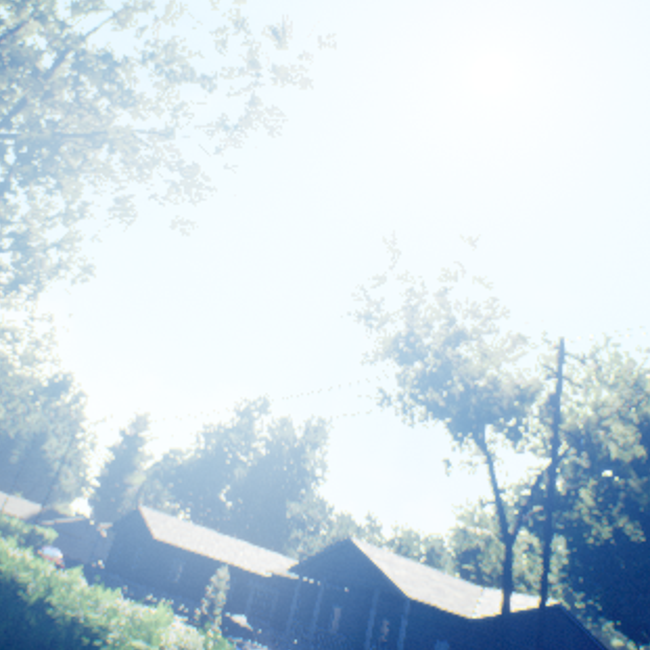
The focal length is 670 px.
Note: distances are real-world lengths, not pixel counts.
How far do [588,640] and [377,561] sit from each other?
13.9 m

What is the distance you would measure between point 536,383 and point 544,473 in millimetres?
4278

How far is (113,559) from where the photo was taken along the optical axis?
64070 millimetres

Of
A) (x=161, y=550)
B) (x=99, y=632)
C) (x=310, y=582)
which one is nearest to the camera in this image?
(x=99, y=632)

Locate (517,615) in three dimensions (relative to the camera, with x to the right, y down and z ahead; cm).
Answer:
(1022, 1490, 3973)

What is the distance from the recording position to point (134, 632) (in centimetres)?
751

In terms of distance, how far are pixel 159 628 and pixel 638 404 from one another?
30.2 metres

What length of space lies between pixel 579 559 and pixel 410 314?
94.3 ft

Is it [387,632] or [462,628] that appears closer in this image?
[462,628]

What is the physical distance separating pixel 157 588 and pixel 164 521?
561 cm

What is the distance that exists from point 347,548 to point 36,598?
32.2 m

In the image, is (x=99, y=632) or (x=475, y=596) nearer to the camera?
(x=99, y=632)

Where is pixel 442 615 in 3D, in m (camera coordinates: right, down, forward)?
(6.33, 15.26, 40.54)

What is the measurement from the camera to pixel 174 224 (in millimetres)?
23247

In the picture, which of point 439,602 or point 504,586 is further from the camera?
point 439,602

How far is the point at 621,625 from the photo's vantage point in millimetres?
52614

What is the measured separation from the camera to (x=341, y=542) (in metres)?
41.0

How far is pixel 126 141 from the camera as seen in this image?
66.3ft

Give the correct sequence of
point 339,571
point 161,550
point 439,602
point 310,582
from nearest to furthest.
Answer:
point 439,602 < point 339,571 < point 310,582 < point 161,550

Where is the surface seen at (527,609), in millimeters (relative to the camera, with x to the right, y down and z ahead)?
(10747, 14516, 39548)

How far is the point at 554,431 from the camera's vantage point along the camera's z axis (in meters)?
21.7

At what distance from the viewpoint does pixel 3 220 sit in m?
25.8

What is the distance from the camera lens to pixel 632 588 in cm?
4955
